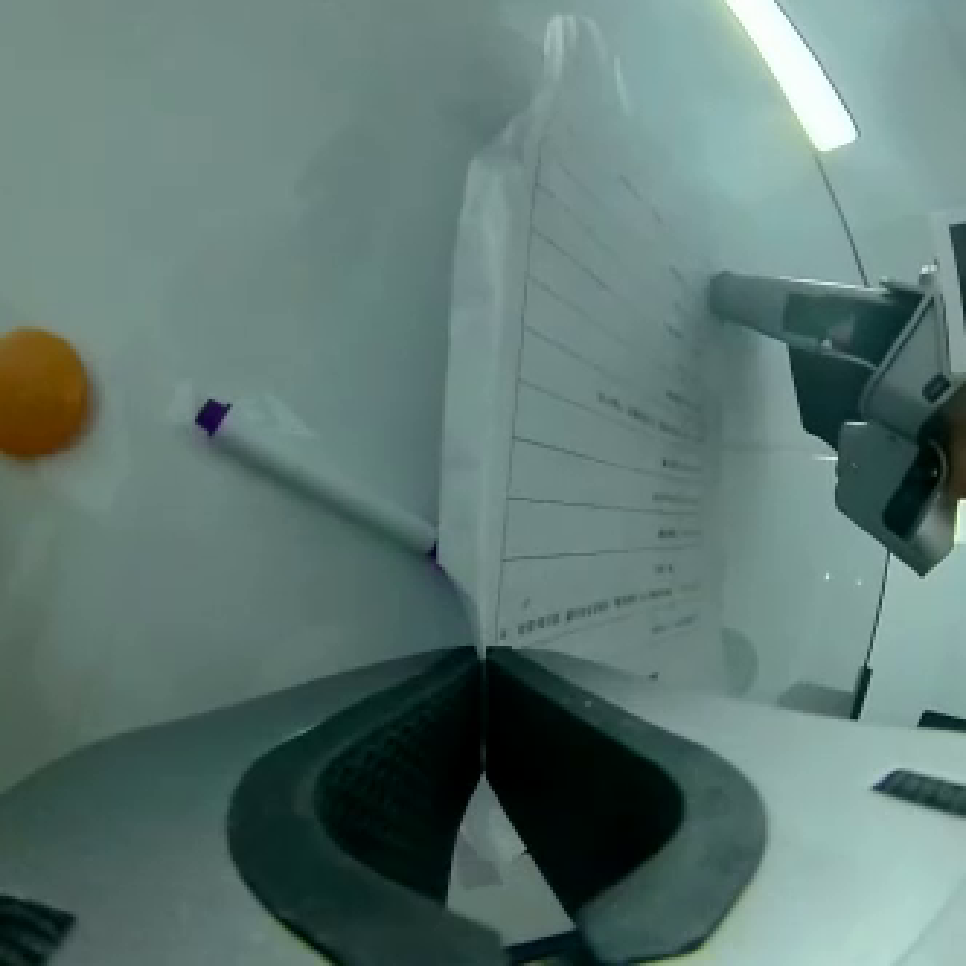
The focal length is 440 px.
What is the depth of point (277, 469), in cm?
10.9
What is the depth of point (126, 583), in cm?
8.7
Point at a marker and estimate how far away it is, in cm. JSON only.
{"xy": [222, 423], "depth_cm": 10.3}
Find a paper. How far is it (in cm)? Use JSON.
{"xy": [577, 388], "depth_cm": 17.1}
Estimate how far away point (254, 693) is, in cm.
10.1
